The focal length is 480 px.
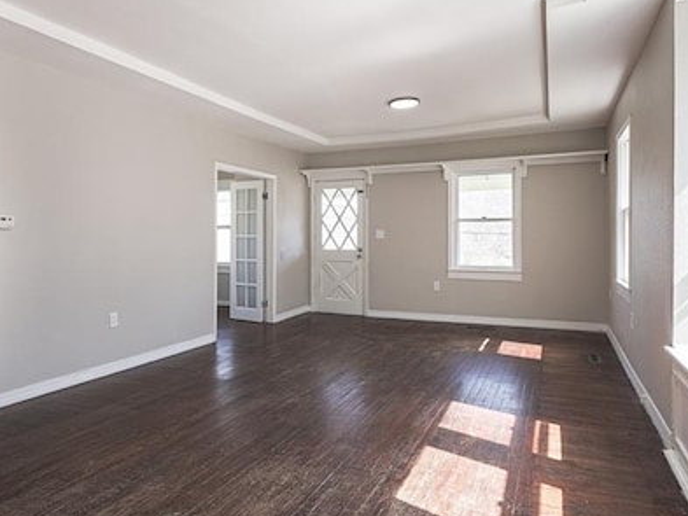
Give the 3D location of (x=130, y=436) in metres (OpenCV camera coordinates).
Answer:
(-1.36, 1.12, 3.07)

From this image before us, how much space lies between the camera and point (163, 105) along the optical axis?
473 cm

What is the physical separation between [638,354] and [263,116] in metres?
4.31

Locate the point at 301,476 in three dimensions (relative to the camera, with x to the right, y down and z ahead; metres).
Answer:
(-0.23, 1.14, 2.61)

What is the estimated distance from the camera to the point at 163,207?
4897 mm

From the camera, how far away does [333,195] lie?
773 cm

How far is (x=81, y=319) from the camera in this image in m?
4.08

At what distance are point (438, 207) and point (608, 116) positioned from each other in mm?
2386

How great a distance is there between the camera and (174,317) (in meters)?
5.13

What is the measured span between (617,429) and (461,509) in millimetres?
1532

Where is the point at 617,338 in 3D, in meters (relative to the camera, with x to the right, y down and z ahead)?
(2.86, 0.83, 5.29)

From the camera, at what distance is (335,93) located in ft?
15.7

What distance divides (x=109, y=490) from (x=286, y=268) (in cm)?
497

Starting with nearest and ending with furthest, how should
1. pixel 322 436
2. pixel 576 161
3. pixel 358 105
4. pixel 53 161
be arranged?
pixel 322 436, pixel 53 161, pixel 358 105, pixel 576 161

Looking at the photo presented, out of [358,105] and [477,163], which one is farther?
[477,163]

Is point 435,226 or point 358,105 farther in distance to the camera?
point 435,226

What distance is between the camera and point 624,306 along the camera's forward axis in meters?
4.69

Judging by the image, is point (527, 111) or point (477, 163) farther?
point (477, 163)

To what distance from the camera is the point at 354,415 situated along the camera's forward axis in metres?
3.48

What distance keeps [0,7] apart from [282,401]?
3230mm

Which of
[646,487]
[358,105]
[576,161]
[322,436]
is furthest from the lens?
[576,161]

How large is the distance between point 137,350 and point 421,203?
4370mm

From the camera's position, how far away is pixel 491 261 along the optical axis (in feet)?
22.6
